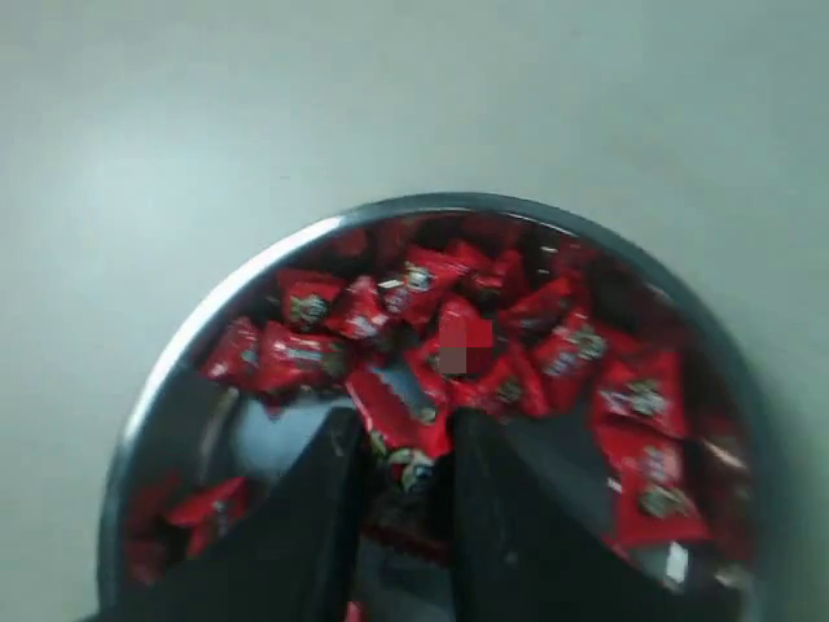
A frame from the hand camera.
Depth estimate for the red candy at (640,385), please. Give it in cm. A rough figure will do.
approx. 24cm
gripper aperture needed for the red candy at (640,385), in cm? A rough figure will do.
approx. 3cm
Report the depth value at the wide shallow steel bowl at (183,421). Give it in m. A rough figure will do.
approx. 0.26m
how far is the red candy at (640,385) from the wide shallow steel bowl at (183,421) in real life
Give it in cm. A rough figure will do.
approx. 18cm
